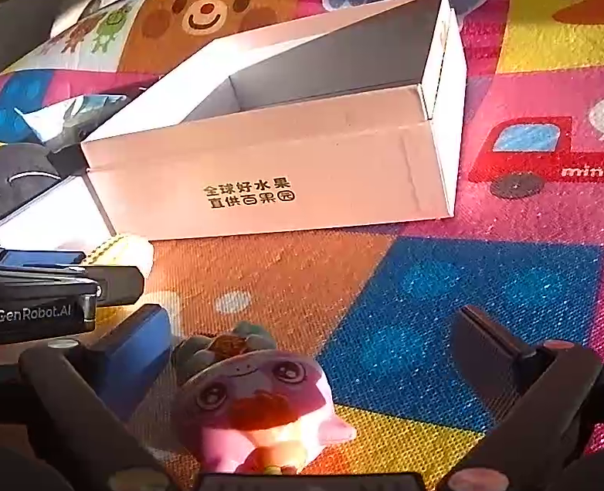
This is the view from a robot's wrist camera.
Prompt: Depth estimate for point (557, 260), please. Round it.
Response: About 22 centimetres.

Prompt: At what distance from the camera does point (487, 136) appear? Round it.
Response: About 32 centimetres.

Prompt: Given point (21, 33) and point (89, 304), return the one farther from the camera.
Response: Point (21, 33).

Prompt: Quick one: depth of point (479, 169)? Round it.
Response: About 29 centimetres.

